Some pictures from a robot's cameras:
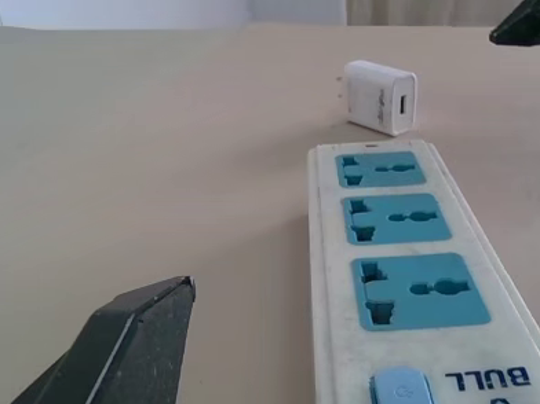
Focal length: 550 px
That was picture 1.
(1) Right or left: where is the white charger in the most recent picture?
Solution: right
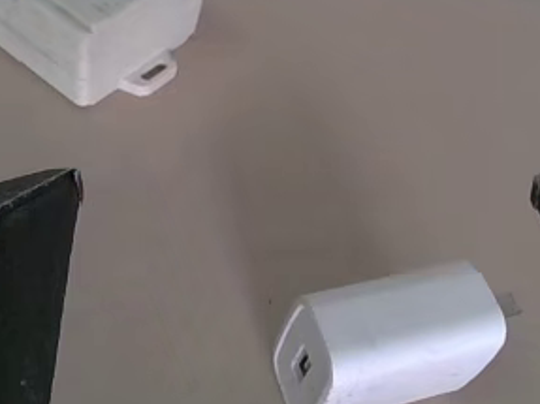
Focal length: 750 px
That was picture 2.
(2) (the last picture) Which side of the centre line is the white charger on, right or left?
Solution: right
